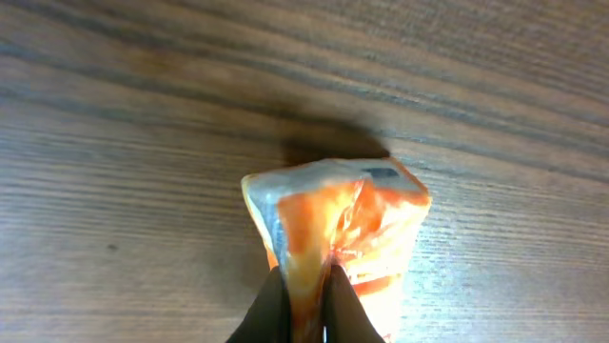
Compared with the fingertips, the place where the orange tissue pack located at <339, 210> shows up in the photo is higher.
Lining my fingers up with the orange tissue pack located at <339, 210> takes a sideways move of 1.0 centimeters to the right.
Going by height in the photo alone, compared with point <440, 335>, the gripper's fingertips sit higher.
